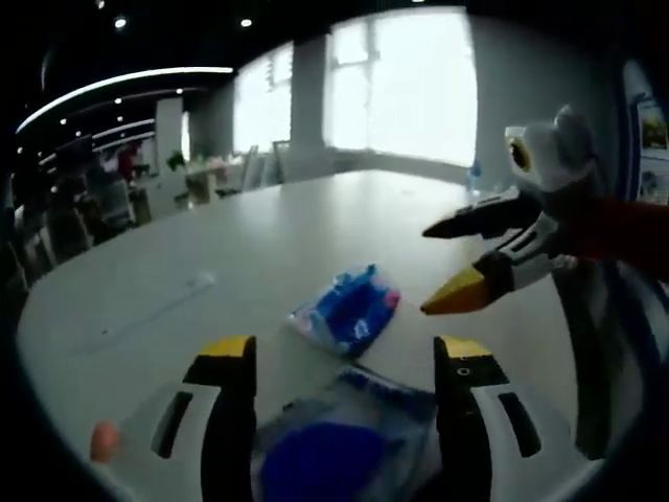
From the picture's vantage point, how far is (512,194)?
6.76 inches

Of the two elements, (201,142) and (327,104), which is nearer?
(327,104)

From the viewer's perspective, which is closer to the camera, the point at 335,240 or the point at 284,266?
the point at 284,266

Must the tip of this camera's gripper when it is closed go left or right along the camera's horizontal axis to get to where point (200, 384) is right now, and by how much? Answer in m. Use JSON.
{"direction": "left", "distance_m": 0.045}

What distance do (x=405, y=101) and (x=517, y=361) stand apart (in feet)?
7.531

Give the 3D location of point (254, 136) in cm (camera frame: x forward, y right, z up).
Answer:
(323.8, -151.6, 184.4)

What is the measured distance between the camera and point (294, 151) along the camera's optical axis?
1.267 metres

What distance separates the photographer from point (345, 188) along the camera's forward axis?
1.020m

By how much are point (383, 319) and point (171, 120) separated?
5711mm

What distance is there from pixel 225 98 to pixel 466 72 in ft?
14.187

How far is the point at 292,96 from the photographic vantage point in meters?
2.539

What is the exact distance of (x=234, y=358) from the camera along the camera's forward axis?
0.073 meters

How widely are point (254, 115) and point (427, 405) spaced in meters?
4.083

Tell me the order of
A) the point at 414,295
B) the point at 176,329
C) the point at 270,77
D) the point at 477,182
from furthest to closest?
1. the point at 270,77
2. the point at 477,182
3. the point at 414,295
4. the point at 176,329

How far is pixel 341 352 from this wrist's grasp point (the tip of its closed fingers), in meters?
0.119

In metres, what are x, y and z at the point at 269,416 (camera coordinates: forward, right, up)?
(0.150, -0.068, -0.157)

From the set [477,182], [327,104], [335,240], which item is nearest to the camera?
[335,240]

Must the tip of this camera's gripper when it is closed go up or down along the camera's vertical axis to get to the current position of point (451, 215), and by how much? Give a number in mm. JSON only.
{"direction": "up", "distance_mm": 82}

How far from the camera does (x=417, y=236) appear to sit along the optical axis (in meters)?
0.534

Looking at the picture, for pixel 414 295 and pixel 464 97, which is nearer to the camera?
pixel 414 295

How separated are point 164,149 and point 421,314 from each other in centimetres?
558.6

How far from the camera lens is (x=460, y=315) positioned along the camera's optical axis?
0.916 ft

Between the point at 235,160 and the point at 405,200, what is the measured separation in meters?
2.873

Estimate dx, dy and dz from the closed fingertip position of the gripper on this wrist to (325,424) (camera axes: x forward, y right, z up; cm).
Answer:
(1.6, -1.3, -9.9)

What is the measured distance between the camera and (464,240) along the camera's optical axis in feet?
1.729

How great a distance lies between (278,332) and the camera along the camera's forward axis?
0.252 meters

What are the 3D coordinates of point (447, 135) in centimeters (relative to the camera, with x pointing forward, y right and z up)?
(171.6, 96.4, 101.5)
